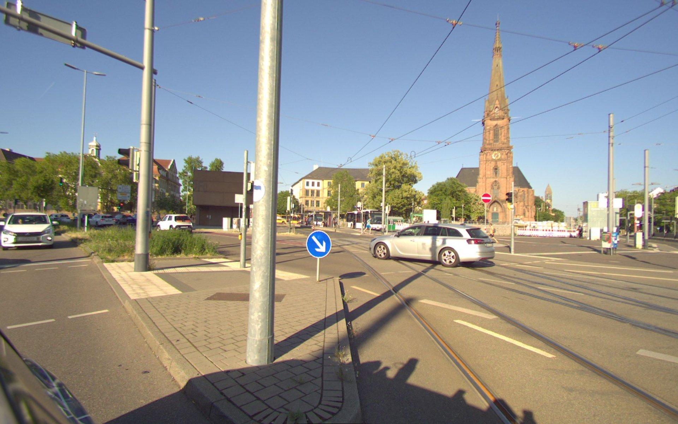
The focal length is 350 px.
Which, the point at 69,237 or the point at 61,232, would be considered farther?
the point at 61,232

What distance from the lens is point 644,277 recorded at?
10844mm

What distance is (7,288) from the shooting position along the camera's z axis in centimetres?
713

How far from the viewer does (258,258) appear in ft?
46.1

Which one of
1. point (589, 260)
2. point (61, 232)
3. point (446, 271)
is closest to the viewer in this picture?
point (446, 271)

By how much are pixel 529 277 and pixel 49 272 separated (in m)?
13.0

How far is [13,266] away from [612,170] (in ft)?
87.7

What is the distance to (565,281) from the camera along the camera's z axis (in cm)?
965

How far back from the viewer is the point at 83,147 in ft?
88.2

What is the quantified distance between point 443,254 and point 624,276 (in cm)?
538

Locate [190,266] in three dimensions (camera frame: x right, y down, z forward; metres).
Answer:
(-4.36, 1.65, 10.74)

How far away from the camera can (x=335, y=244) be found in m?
23.2

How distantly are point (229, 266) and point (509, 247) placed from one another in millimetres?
9174

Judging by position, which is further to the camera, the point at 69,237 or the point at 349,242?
the point at 349,242

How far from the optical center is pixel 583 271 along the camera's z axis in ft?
39.2

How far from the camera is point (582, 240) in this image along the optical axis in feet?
132

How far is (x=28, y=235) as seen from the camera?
14.2m

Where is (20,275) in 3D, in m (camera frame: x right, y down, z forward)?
(-7.56, 1.53, 8.51)

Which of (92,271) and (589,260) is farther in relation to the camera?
(589,260)

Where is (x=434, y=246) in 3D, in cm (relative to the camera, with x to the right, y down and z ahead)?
(349, 120, 1220)

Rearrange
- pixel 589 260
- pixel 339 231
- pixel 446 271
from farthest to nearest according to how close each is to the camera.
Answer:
pixel 339 231 → pixel 589 260 → pixel 446 271

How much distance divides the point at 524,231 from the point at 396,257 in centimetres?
4503

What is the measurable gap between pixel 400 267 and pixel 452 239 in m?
2.03
